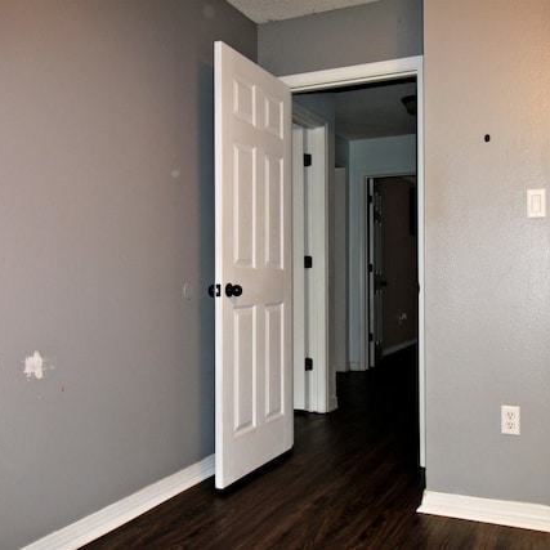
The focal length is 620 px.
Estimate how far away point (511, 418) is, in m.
2.453
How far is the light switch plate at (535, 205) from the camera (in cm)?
242.6
